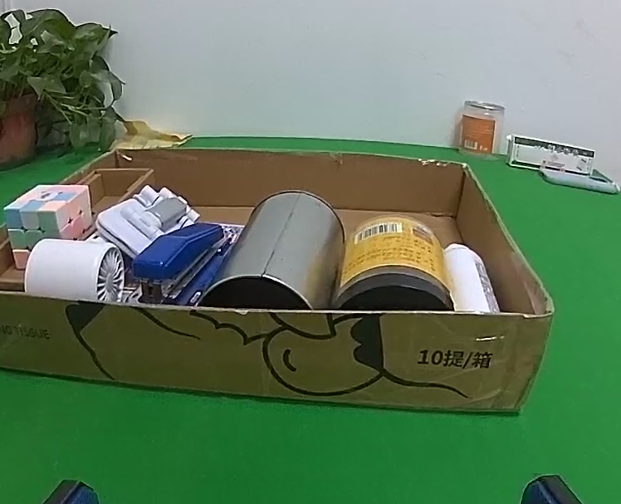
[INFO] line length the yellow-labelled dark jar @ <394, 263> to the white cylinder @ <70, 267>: 8.5 in.
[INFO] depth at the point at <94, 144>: 39.3 in.
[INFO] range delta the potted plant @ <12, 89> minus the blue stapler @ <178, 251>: 20.5 in.
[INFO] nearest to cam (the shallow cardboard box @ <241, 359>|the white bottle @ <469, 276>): The shallow cardboard box.
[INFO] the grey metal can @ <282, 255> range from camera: 13.1 in.
